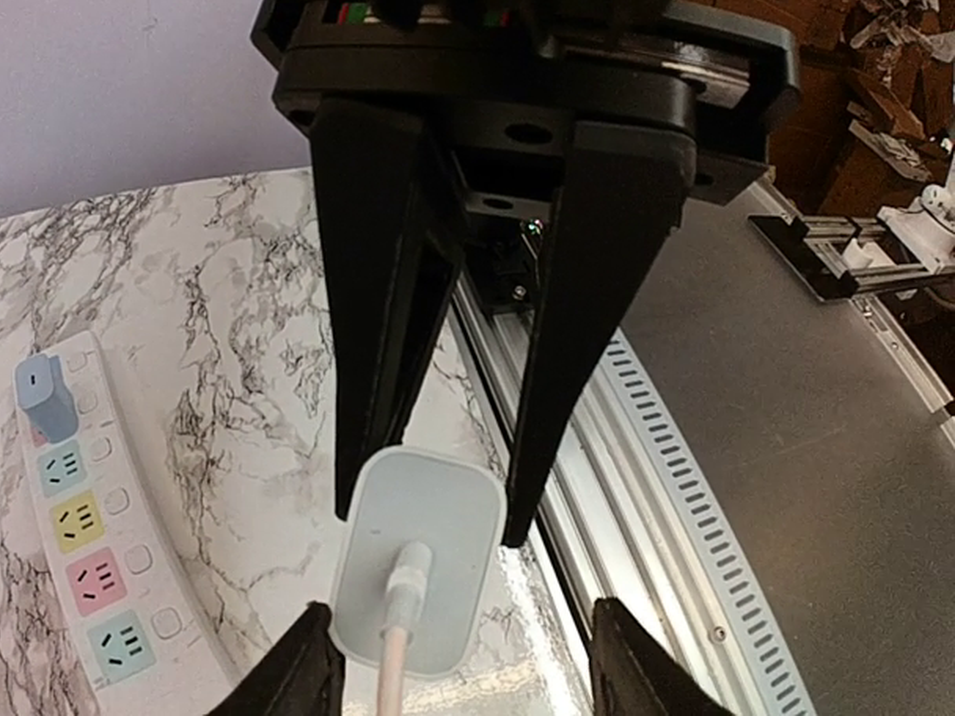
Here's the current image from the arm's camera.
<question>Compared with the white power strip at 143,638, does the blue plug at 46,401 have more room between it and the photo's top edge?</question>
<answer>no</answer>
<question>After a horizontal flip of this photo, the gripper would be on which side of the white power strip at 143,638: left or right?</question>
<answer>left</answer>
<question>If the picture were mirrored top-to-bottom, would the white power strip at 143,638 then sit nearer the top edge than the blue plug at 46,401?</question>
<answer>yes</answer>
